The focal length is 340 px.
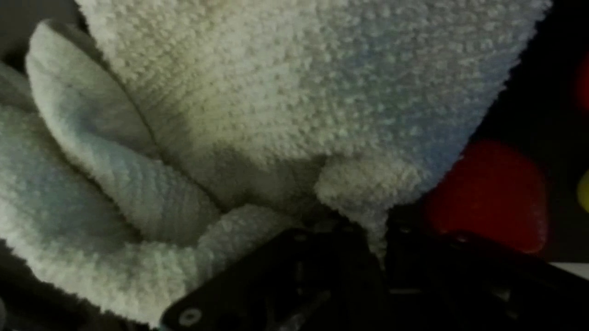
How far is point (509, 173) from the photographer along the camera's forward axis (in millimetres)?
145

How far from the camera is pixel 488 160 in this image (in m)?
0.14

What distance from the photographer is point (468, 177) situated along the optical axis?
0.15m

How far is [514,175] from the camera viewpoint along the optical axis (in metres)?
0.15

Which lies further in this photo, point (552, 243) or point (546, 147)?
point (552, 243)

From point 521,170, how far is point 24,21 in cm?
21.9

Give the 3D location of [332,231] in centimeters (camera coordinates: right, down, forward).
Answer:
(1.4, 2.4, 12.8)

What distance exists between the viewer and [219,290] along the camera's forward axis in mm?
92

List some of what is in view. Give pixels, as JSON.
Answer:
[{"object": "fluffy cream cloth towel", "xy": [294, 92]}]

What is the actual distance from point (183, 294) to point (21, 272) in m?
0.22

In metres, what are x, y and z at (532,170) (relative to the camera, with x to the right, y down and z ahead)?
(0.105, 0.001, 0.150)

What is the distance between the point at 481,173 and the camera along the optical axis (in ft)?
0.47

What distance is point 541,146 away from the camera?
0.15m

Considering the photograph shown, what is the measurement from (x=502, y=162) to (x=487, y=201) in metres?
0.02

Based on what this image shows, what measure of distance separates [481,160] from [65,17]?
18.3 centimetres

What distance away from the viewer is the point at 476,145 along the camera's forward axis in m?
0.15

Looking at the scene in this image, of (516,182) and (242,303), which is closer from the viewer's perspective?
(242,303)

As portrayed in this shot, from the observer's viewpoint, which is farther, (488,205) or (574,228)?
(574,228)
